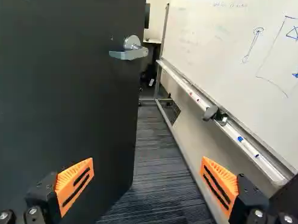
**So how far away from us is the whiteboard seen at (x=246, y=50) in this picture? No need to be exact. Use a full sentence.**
From where the picture was taken, the whiteboard seen at (x=246, y=50) is about 739 mm away.

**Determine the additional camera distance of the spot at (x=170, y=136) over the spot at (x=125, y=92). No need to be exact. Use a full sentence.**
The distance from the camera to the spot at (x=170, y=136) minus the distance to the spot at (x=125, y=92) comes out to 1059 mm.

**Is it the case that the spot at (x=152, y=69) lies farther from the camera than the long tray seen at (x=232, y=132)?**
yes

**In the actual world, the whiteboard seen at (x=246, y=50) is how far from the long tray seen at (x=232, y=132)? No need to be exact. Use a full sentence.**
The distance separating the whiteboard seen at (x=246, y=50) and the long tray seen at (x=232, y=132) is roughly 403 mm.

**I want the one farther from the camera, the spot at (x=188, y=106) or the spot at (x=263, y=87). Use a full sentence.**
Of the spot at (x=188, y=106) and the spot at (x=263, y=87), the more distant from the viewpoint is the spot at (x=188, y=106).

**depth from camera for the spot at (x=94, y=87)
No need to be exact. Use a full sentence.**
The spot at (x=94, y=87) is at a depth of 527 mm.

